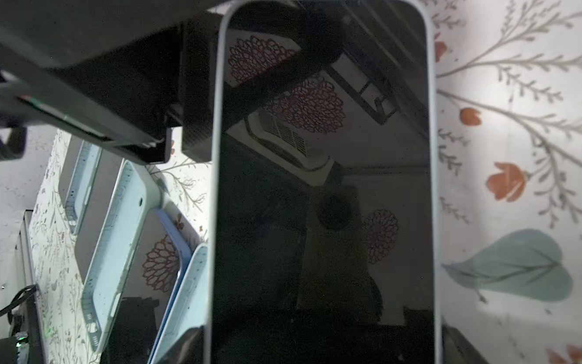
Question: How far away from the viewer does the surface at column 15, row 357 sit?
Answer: 40.0cm from the camera.

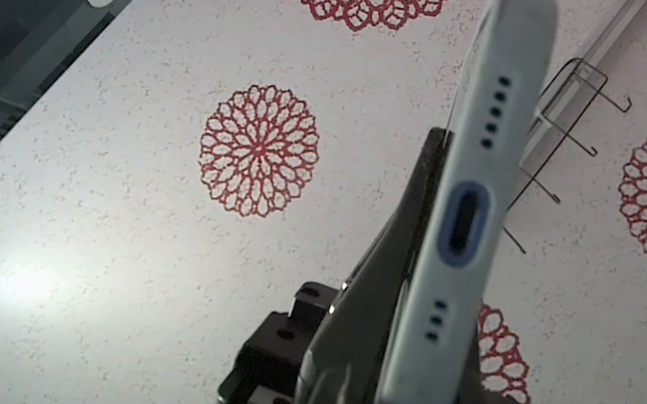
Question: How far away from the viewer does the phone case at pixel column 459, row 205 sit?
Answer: 8.2cm from the camera.

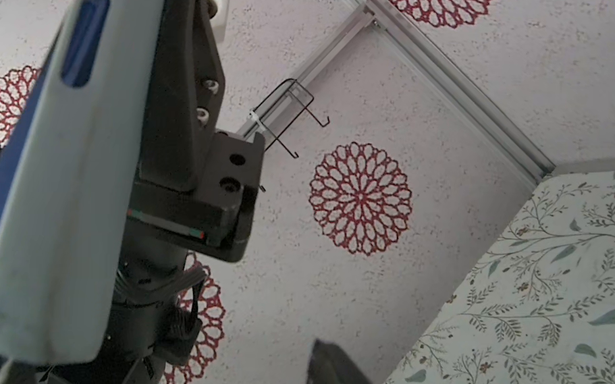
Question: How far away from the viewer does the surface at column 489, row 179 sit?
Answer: 88.8cm from the camera.

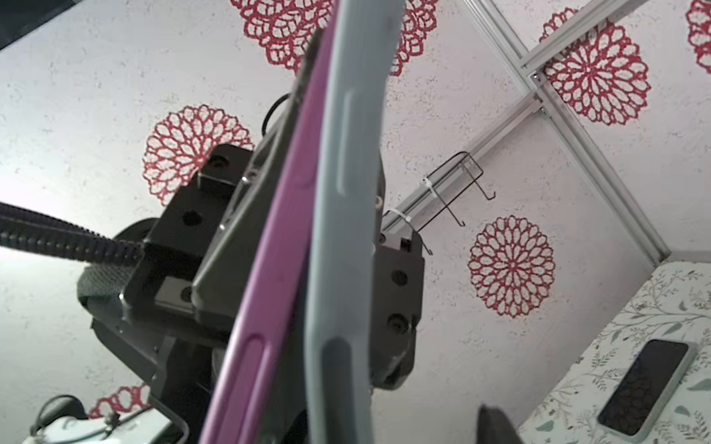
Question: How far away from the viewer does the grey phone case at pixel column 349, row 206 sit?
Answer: 7.7cm from the camera.

